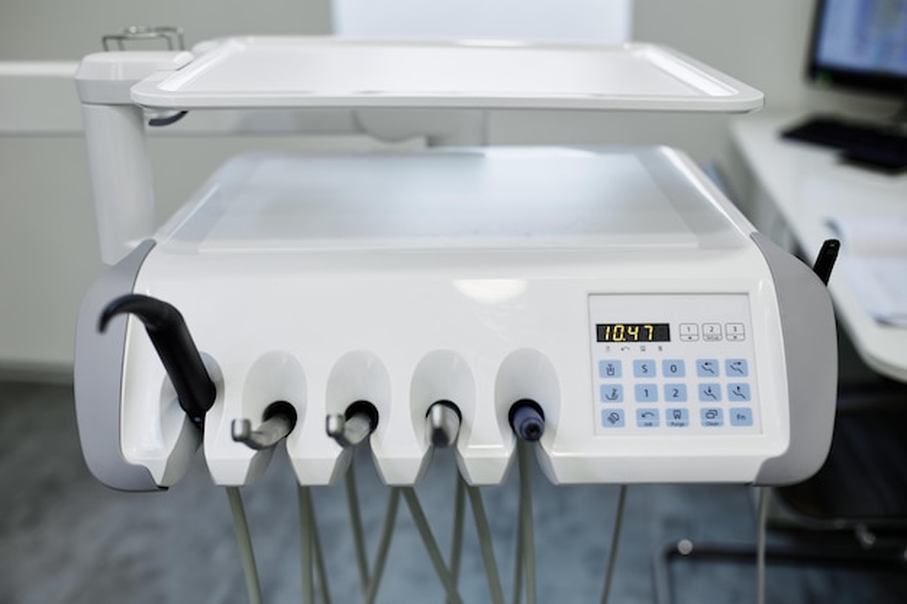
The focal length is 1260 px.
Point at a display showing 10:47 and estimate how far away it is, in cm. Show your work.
Position in the image: (632, 332)
Edge pixels: (596, 332), (670, 332)
Span in the image = 670 − 596 = 74 px
True span ≈ 5.1 cm
Distance from the camera = focal length × true span ÷ span in the image = 1260 × 5.1 ÷ 74 = 86.8 cm
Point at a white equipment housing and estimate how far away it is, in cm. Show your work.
Position in the image: (458, 283)
Edge pixels: (110, 254), (829, 317)
Span in the image = √((829 − 110)² + (317 − 254)²) = 722 px
True span ≈ 49.7 cm
Distance from the camera = focal length × true span ÷ span in the image = 1260 × 49.7 ÷ 722 = 86.7 cm
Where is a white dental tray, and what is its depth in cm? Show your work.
Position in the image: (441, 76)
Edge pixels: (136, 84), (762, 97)
Span in the image = √((762 − 136)² + (97 − 84)²) = 626 px
True span ≈ 45.6 cm
Distance from the camera = focal length × true span ÷ span in the image = 1260 × 45.6 ÷ 626 = 91.8 cm
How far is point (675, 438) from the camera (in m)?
0.85
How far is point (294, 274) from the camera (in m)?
0.88
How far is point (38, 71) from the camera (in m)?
1.07
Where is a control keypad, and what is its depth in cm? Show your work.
Position in the image: (680, 375)
Edge pixels: (597, 396), (752, 359)
Span in the image = √((752 − 597)² + (396 − 359)²) = 159 px
True span ≈ 10.9 cm
Distance from the camera = focal length × true span ÷ span in the image = 1260 × 10.9 ÷ 159 = 86.4 cm
